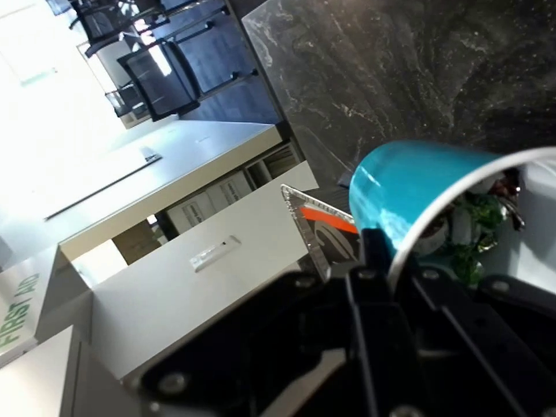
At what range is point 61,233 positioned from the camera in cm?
296.2

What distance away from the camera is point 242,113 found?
138.70 inches

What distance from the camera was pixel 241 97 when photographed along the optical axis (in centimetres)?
331.3

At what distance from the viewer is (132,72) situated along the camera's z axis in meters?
3.130

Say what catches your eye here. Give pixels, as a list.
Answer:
- cup (406, 185)

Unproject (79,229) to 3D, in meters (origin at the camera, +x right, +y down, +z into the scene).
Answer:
(-1.316, 0.137, 2.896)

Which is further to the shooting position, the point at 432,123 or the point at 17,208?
the point at 17,208

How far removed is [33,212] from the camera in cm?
391.9

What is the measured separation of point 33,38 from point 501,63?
17.010ft

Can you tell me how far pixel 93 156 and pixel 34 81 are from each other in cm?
92.9

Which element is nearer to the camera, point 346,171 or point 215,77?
point 346,171

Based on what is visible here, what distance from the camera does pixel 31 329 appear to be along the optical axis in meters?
0.687

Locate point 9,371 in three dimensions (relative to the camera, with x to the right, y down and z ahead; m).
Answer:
(-0.370, 0.226, 0.609)

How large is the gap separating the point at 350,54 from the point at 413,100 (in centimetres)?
9.3

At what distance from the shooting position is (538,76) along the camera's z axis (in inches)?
10.94

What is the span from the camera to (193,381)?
0.085 metres

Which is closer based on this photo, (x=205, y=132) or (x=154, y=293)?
(x=154, y=293)

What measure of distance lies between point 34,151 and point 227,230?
4.438 metres
